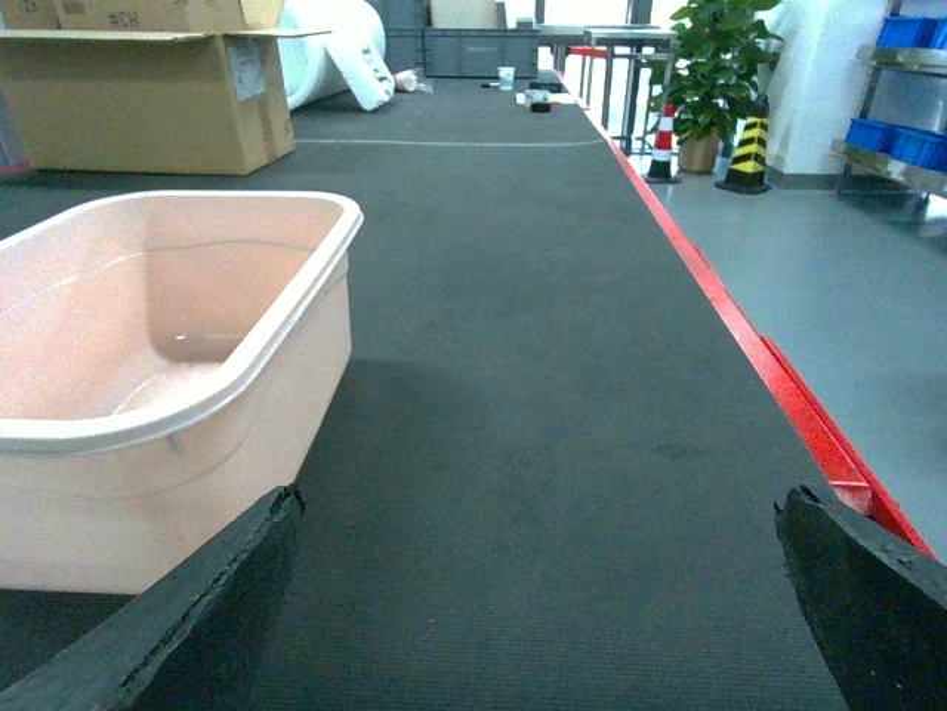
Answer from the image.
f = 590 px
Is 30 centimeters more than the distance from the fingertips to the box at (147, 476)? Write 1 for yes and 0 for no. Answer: 1
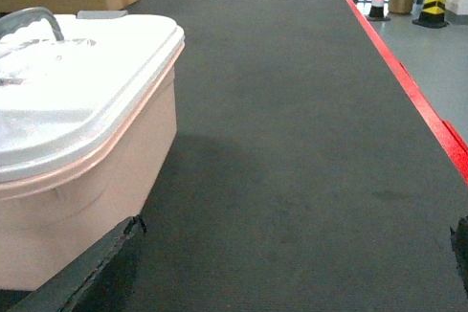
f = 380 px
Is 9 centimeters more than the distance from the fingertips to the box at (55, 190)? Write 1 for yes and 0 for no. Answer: 0
